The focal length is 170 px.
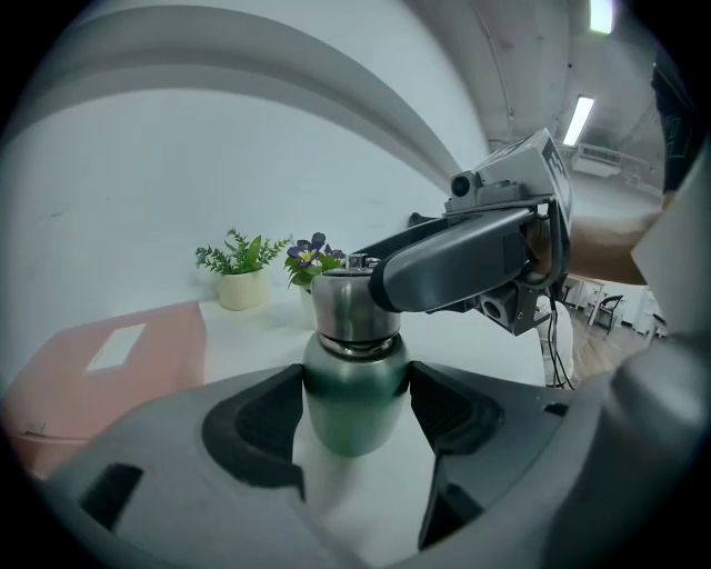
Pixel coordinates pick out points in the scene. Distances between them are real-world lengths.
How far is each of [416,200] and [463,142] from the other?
856 millimetres

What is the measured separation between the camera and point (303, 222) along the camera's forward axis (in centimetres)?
50.1

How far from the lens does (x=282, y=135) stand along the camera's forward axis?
37.1 cm

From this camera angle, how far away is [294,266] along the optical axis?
23.3 cm

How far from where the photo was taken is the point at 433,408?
63mm

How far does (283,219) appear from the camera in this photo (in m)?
0.456

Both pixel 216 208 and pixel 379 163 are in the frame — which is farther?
pixel 379 163

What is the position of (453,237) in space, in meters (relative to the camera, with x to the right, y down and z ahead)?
(0.040, -0.018, 0.061)

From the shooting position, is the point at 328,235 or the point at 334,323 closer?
the point at 334,323

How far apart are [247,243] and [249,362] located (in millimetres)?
279

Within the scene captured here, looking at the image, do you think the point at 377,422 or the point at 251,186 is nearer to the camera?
the point at 377,422

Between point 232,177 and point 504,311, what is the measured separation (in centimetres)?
56.2

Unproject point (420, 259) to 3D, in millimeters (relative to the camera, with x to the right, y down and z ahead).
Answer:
(25, -9, 62)

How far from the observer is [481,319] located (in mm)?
318

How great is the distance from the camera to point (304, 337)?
0.859 feet

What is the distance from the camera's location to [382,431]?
0.086 m

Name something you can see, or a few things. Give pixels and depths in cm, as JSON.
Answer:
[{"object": "travel cup", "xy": [352, 383], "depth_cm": 7.2}]

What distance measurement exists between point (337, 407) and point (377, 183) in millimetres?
790
